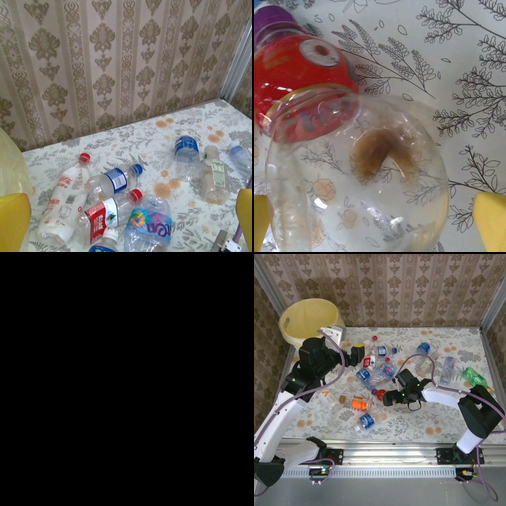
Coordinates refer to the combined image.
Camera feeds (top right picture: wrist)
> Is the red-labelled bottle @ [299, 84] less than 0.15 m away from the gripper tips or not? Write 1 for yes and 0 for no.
1
